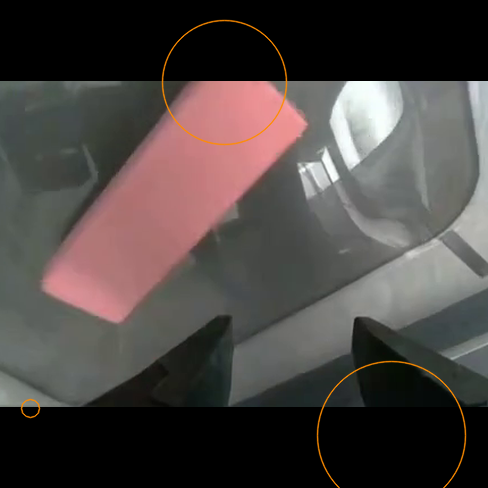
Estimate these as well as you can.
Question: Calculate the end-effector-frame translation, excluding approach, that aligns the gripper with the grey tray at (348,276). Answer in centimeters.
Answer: 2.3 centimeters right and 0.4 centimeters up

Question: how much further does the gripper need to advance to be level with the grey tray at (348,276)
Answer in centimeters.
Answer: 3.5 centimeters

